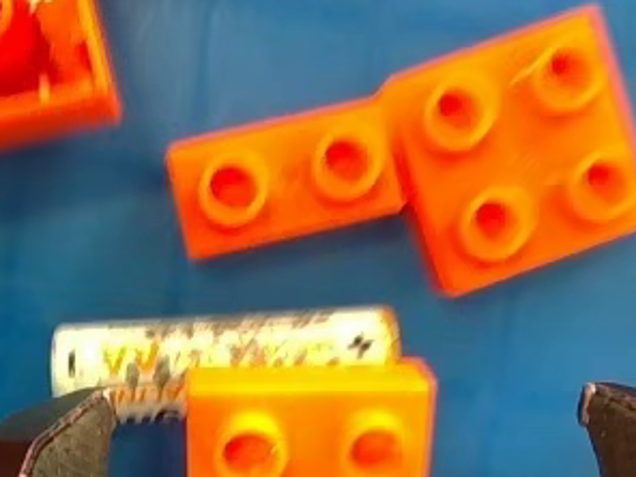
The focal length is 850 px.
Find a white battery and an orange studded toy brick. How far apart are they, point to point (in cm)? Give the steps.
White battery: pixel (132, 357), depth: about 11.6 cm
Orange studded toy brick: pixel (308, 458), depth: about 10.8 cm
Offset in the image plane: about 2.6 cm
Depth offset = 11.6 - 10.8 = 0.8 cm
Straight-line distance = sqrt(offset in the image plane^2 + depth offset^2) = sqrt(2.6^2 + 0.8^2) = 2.7 cm
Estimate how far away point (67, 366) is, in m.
0.117
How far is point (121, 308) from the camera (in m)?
0.127
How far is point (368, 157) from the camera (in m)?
0.114
